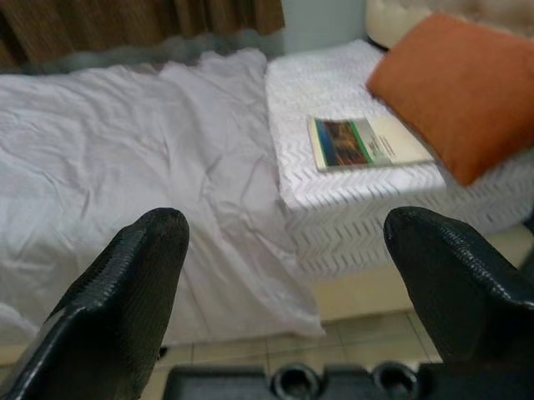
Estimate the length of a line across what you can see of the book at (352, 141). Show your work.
Real size ≈ 21.4 cm
Endpoints: (312, 145), (415, 137)
Apparent size = √((415 − 312)² + (145 − 137)²) = 103 px
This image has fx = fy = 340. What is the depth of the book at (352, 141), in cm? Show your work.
Depth = focal length × real size / apparent size = 340 × 21.4 / 103 = 70.6 cm
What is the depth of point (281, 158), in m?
0.697
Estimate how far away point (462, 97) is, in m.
0.586
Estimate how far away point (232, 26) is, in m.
1.213
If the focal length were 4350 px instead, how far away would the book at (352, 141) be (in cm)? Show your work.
Depth = focal length × real size / apparent size = 4350 × 21.4 / 103 = 903.8 cm
